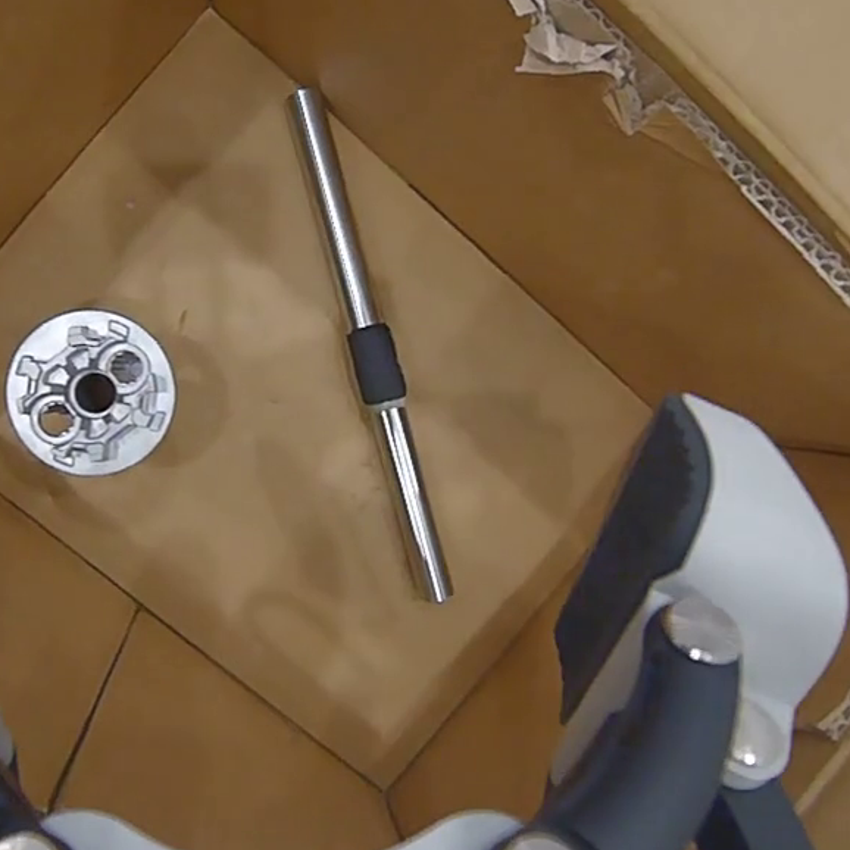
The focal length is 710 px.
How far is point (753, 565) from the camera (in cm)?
8.2
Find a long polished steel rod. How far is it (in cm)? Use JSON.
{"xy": [371, 347], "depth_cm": 29.8}
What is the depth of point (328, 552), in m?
0.316
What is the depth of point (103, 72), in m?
0.261
